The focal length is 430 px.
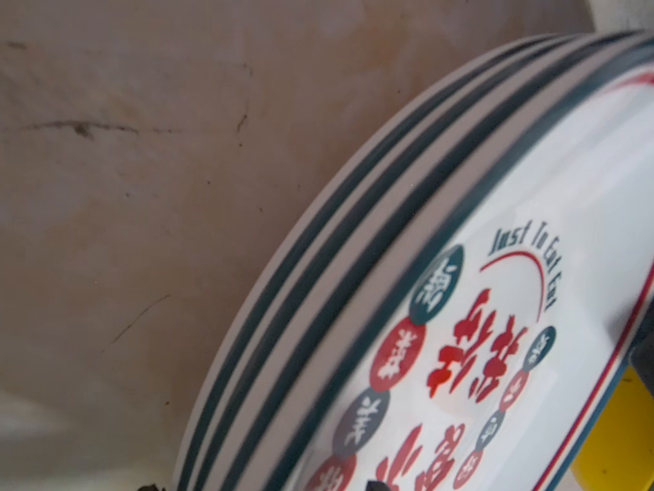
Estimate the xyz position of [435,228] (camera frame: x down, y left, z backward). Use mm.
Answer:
(-2, -15, -67)

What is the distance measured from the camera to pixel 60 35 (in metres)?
0.06

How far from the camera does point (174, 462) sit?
108mm

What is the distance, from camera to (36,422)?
0.260 ft

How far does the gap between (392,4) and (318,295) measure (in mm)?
69

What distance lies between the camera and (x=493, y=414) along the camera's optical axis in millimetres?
161

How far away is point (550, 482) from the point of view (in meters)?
0.21

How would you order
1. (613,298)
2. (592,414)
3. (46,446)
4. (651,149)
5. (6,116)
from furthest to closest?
(592,414)
(613,298)
(651,149)
(46,446)
(6,116)

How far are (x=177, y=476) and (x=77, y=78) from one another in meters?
0.07

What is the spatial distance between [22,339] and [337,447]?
68 millimetres

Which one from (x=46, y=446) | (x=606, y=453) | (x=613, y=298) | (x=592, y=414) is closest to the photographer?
(x=46, y=446)

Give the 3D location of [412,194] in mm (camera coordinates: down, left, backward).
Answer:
(-7, -12, -69)

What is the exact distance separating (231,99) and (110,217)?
1.23 inches

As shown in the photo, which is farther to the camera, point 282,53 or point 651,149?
point 651,149

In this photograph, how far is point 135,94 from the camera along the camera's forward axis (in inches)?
2.81

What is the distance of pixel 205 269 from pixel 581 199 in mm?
99

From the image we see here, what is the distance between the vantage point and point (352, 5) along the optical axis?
94 millimetres

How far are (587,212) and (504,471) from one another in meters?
0.11

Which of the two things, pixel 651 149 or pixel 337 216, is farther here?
pixel 651 149

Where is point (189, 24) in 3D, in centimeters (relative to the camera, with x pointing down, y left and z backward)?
(-3.6, 2.4, -7.4)

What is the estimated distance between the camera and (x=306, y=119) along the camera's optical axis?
9.7 cm

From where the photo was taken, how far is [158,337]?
9.2 cm

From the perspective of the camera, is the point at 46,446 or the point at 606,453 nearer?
the point at 46,446
